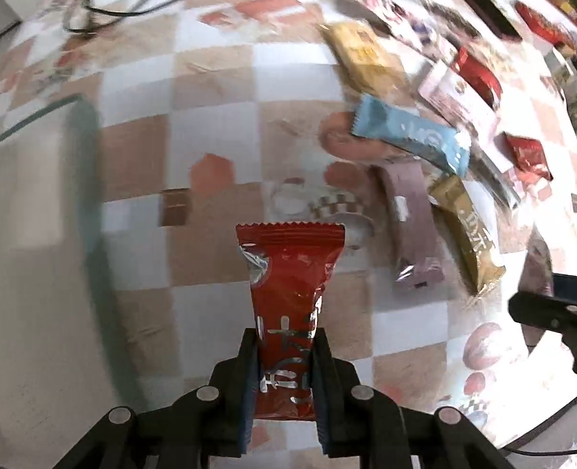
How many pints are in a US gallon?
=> 8 pints
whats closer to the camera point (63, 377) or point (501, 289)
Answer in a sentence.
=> In the comparison between point (63, 377) and point (501, 289), the closer to the camera is point (63, 377).
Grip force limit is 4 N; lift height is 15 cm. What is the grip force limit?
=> 4 N
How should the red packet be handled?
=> Grip it gently by its sides so the contents aren't crushed.
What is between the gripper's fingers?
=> A shiny red packet
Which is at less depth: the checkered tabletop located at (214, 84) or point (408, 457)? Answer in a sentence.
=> Of the checkered tabletop located at (214, 84) and point (408, 457), the camera is closer to point (408, 457).
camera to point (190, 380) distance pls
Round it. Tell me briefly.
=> The distance from the camera to point (190, 380) is 7 inches.
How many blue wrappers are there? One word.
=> One
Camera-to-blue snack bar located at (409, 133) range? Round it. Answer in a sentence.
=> Along the camera's viewing axis, the blue snack bar located at (409, 133) is 9 inches out.
